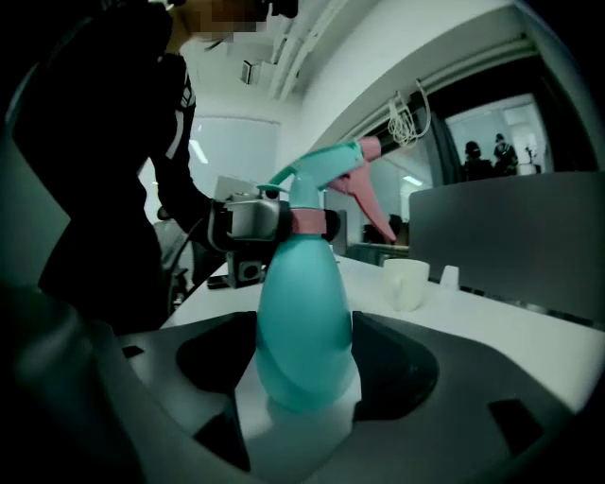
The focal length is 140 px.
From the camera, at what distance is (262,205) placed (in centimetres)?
7.9

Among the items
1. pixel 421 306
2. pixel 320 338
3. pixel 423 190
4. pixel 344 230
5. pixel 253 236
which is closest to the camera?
pixel 320 338

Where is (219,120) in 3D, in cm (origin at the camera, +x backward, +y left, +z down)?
(-129.1, 103.8, -153.3)

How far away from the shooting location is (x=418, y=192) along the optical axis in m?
0.319

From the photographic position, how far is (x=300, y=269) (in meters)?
0.073

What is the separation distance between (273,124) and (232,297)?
2065 mm

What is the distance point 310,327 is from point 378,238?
5.552 ft

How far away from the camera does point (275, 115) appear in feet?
4.894

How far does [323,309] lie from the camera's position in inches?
2.67

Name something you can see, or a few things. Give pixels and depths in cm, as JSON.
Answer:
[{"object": "teal spray bottle", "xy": [304, 322], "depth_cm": 6.5}, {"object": "pink collar", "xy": [306, 221], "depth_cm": 8.5}]

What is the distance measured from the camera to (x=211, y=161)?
4.387 feet

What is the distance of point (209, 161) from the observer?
132.9 cm

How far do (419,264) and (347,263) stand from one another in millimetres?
395

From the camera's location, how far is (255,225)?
0.084 metres

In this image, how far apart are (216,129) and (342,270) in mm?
2065

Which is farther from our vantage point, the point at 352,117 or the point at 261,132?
the point at 261,132

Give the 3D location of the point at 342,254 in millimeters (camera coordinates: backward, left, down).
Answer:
(-733, -205, 57)

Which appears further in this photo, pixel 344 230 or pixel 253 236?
pixel 344 230
